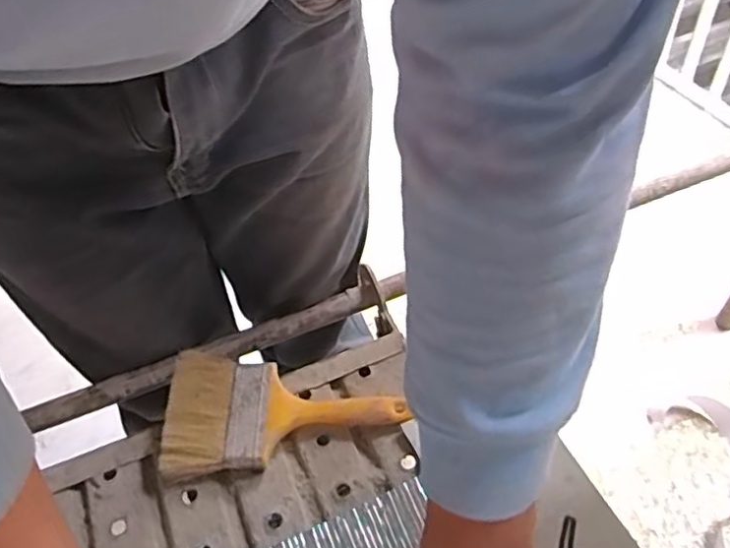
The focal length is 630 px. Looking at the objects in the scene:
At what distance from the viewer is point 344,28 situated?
17.71 inches

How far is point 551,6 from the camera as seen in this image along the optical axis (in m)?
0.20

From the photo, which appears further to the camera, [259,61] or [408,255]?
[259,61]

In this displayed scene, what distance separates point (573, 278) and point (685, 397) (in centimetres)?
101.8

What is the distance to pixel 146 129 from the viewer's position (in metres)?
0.41

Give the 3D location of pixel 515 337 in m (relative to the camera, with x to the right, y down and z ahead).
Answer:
(0.062, 0.027, 0.258)

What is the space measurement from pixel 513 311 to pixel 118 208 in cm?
32.7

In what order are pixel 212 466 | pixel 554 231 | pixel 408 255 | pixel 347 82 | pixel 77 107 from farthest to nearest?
1. pixel 212 466
2. pixel 347 82
3. pixel 77 107
4. pixel 408 255
5. pixel 554 231

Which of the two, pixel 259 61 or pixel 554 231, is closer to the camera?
pixel 554 231

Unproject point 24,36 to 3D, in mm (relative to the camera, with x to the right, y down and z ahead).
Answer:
(-123, -85, 233)

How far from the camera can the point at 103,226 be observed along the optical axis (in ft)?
1.55

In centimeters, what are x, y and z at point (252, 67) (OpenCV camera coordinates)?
(-7.4, -13.7, 42.2)

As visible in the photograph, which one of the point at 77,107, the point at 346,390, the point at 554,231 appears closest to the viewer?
the point at 554,231

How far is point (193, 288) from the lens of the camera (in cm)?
60.0

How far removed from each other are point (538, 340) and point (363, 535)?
11.06 inches

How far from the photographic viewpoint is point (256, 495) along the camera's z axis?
526 millimetres

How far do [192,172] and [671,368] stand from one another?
1.02 m

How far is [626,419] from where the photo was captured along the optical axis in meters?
1.07

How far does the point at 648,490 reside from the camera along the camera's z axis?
999 millimetres

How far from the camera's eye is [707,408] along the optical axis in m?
1.07

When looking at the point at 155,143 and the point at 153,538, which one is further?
the point at 153,538

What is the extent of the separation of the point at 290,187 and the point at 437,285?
10.85 inches

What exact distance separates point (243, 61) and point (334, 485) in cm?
33.8
